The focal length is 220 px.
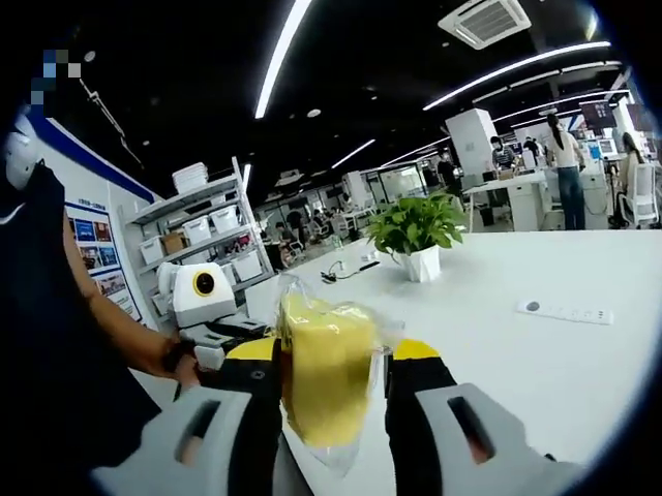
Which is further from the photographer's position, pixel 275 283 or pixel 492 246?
pixel 275 283

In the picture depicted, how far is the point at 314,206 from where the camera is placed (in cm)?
590.9

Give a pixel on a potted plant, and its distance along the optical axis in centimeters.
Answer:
(416, 237), 66.0 centimeters

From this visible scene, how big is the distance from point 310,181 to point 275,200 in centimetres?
110.6

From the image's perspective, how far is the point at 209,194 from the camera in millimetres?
2270

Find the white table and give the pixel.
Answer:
(538, 363)

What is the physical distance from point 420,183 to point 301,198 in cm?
320.4

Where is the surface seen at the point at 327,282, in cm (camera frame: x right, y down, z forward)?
(-2.5, 19.7, 115.0)

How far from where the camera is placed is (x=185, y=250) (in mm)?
1853

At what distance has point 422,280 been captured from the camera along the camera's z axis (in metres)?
0.758

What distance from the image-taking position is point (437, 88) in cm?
276.2

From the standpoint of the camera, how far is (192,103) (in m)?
1.822

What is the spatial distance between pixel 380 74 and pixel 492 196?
2809 millimetres

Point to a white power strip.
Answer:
(567, 310)

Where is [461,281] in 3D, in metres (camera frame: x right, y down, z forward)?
(0.446, 0.124, 0.651)

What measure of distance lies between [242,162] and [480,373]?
479.2 cm

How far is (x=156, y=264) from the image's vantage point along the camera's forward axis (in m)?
1.759

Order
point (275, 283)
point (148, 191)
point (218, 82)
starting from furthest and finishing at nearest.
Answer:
1. point (148, 191)
2. point (218, 82)
3. point (275, 283)

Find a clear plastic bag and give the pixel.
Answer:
(340, 450)

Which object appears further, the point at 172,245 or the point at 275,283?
the point at 172,245

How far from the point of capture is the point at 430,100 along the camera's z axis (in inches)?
119.03
